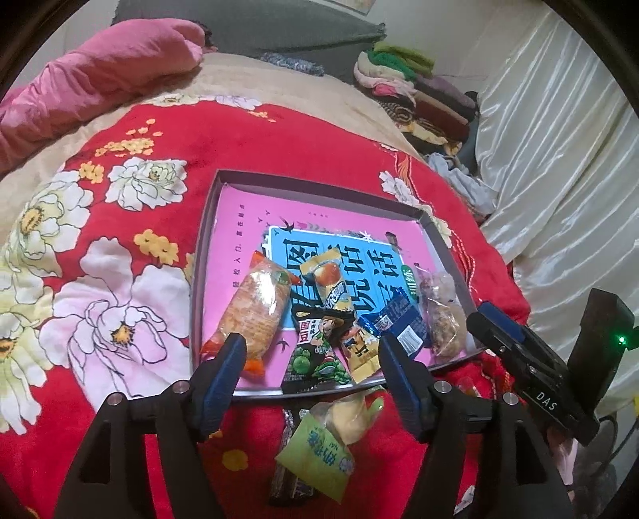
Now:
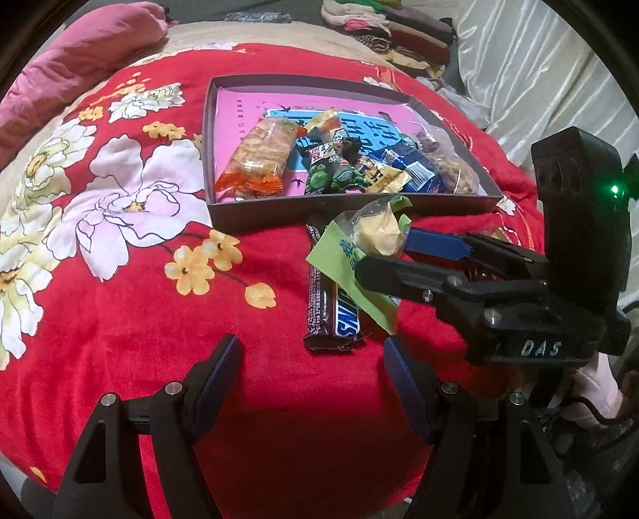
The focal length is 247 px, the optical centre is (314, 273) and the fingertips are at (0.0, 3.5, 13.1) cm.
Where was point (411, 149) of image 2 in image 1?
[408, 305]
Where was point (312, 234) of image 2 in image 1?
[286, 420]
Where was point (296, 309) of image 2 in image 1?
[263, 473]
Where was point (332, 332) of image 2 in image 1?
[290, 496]
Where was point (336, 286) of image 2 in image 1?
[297, 476]
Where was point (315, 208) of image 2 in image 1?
[292, 400]
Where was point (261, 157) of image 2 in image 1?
[248, 333]
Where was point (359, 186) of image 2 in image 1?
[338, 380]
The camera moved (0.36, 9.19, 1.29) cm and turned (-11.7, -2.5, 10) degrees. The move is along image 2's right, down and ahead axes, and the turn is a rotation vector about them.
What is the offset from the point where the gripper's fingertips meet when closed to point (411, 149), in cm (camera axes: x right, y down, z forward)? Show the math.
Same point in image 1: (408, 305)
Lens distortion: too large to triangulate
Depth by eye ≈ 21.0 cm
Right of the camera ≈ 9.7 cm
Down from the camera ≈ -12.4 cm
Offset = (right, down, depth) - fingertips = (9.7, -12.4, 21.0) - (0.0, 3.5, 13.1) = (9.7, -15.9, 7.9) cm
Between the fingers? no
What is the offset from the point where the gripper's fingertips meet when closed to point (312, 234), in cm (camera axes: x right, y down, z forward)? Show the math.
Same point in image 1: (286, 420)
Lens distortion: too large to triangulate
Depth by eye ≈ 15.0 cm
Right of the camera = (x - centre x) · depth / focal length = (312 - 314) · 15.0 / 247 = -0.1 cm
Down from the camera = (y - centre y) · depth / focal length = (234 - 273) · 15.0 / 247 = -2.4 cm
Offset = (right, down, depth) - fingertips = (-0.1, -2.4, 15.0) - (0.0, 3.5, 13.1) = (-0.1, -5.9, 1.9) cm
Between the fingers? no
